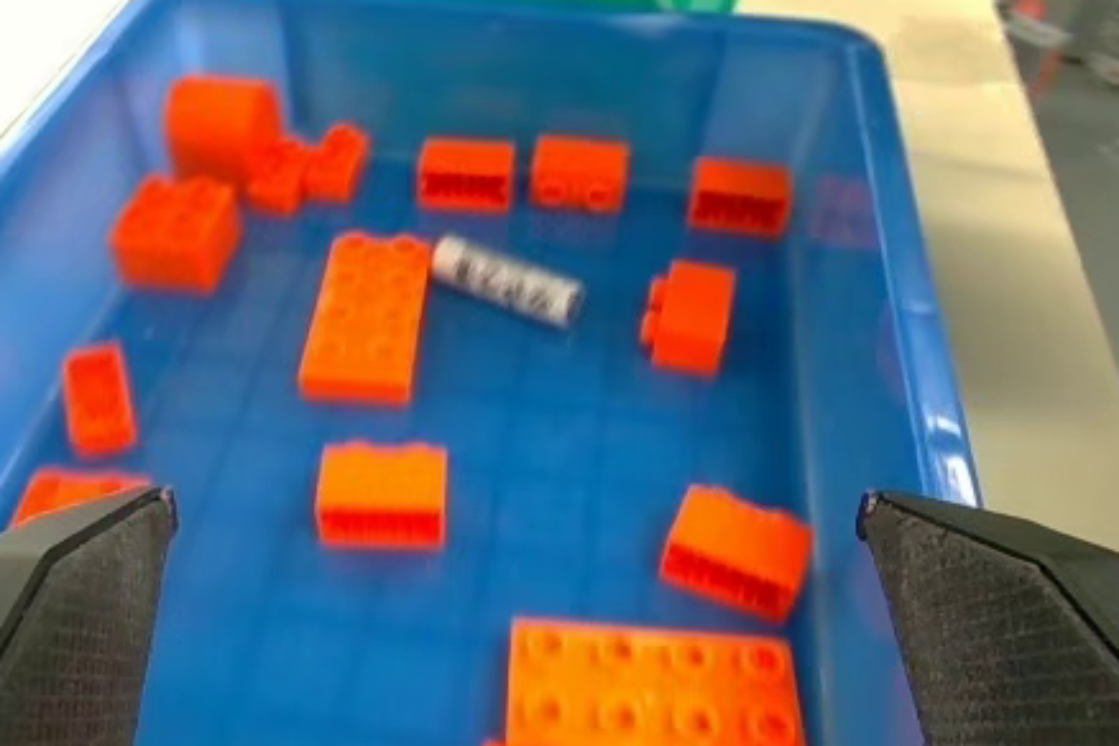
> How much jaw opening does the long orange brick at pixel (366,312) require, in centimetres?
3.0 centimetres
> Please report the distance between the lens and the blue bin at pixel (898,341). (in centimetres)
21.5 centimetres
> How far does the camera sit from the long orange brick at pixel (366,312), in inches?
11.4 inches
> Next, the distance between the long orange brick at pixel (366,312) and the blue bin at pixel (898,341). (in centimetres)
14.1 centimetres
